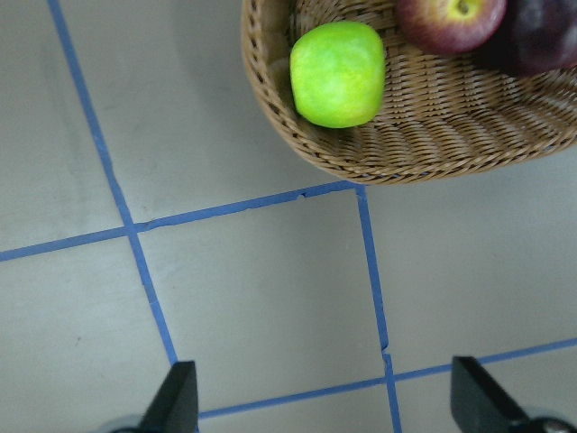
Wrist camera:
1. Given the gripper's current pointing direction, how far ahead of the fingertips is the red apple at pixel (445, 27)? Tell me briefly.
Estimated 17.1 centimeters.
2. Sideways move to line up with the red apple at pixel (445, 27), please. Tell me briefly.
10.3 centimeters right.
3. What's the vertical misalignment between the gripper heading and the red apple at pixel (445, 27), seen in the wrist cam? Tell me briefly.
Shift 18.0 centimeters up to line up.
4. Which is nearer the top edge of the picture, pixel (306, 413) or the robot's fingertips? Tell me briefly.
The robot's fingertips are nearer the top of the picture than pixel (306, 413).
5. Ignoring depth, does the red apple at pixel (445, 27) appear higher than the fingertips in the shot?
Yes.
